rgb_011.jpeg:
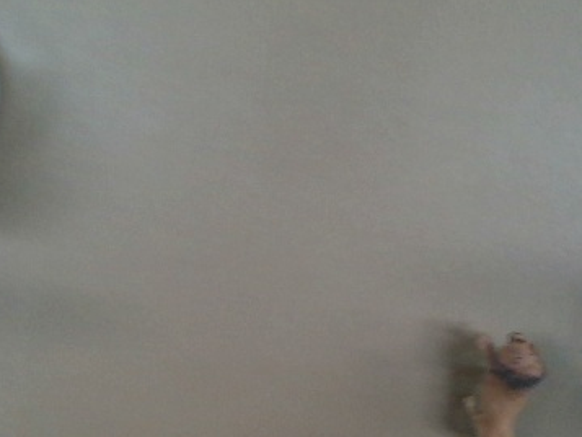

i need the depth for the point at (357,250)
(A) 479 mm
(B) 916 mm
A
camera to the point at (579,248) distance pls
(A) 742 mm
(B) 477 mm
B
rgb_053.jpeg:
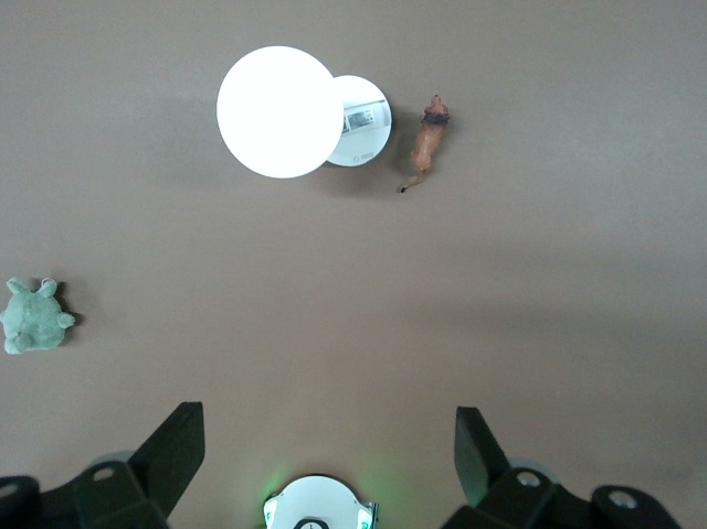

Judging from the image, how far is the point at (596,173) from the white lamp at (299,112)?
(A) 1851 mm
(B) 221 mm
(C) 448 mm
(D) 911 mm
C
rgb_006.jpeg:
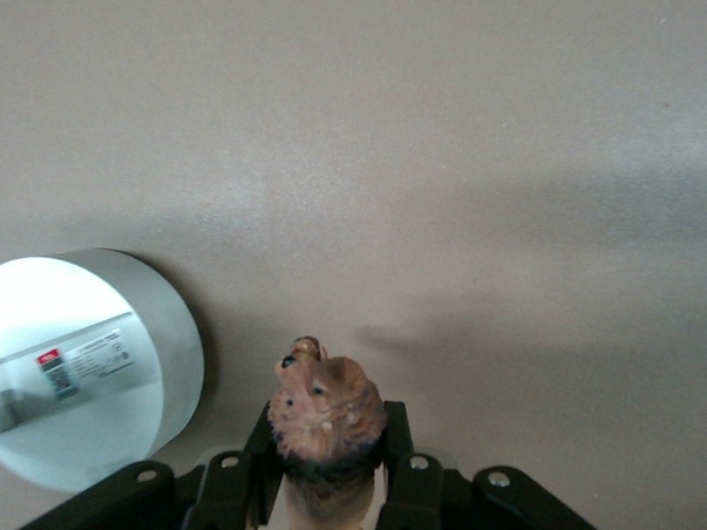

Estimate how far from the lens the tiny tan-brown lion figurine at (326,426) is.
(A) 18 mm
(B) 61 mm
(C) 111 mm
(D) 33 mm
C
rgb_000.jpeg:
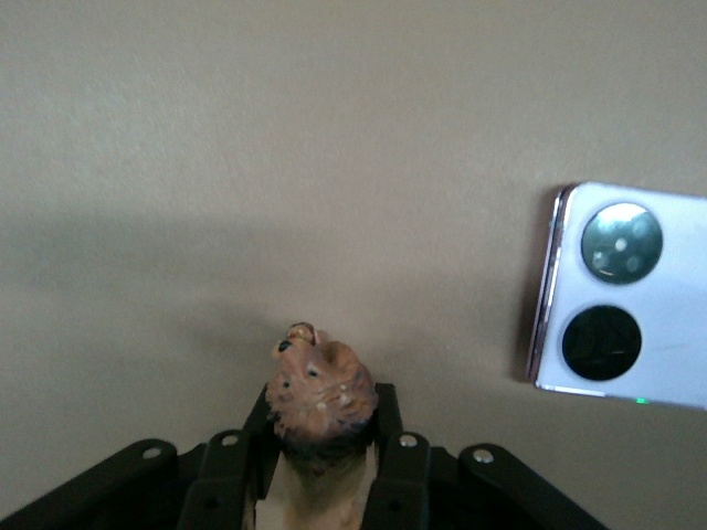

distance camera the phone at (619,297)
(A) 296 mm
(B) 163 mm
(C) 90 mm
B
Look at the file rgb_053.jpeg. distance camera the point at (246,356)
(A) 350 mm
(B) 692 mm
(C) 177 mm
B
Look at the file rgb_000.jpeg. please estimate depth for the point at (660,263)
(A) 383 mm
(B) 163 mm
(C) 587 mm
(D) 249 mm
B
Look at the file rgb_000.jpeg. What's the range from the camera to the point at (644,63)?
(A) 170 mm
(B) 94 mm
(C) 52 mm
A
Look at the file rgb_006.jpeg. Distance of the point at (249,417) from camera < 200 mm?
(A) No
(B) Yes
A
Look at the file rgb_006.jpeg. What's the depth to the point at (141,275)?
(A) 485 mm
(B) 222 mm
B
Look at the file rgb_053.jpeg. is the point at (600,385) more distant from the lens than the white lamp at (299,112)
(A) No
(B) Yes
B
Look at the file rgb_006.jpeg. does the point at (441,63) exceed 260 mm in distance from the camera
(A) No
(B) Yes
A
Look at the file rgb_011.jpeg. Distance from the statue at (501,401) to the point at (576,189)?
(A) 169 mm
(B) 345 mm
A
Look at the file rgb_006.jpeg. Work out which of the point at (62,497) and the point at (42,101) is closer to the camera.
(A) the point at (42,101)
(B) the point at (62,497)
A
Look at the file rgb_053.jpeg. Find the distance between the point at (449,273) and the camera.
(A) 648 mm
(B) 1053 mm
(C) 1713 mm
A
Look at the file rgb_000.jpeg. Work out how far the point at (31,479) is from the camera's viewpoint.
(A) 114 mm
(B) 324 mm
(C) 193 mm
C
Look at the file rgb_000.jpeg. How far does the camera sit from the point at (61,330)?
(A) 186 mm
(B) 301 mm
A
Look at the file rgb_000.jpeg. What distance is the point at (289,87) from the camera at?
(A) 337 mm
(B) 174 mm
B
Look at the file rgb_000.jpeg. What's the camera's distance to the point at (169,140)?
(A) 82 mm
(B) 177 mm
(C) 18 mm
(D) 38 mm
B
